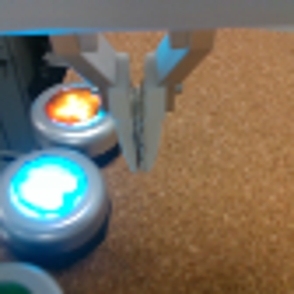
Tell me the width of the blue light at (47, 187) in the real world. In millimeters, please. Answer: 41 mm.
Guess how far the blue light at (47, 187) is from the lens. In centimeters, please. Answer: 21.6 cm.
